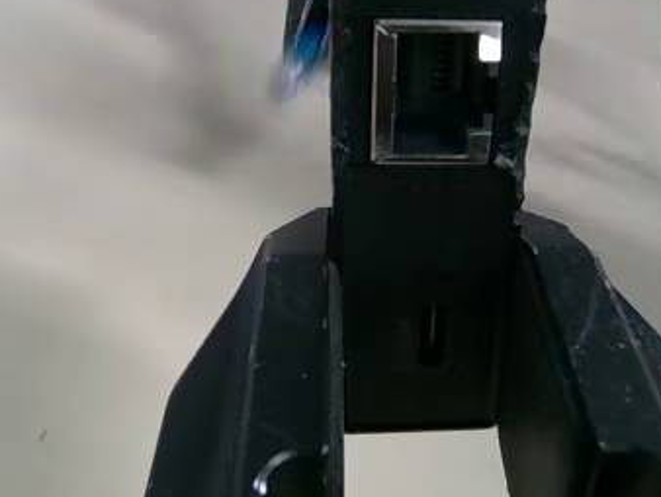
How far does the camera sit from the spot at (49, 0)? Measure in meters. Its depth is about 0.315 meters.
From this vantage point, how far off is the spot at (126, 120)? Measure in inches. Estimated at 10.9 inches.
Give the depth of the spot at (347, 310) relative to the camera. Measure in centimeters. 8.4 centimeters from the camera.
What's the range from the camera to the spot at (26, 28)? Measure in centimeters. 29.7 centimeters or so.
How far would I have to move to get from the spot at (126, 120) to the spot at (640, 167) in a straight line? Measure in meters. Around 0.255 meters, point to point.
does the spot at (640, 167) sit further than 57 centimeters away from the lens no
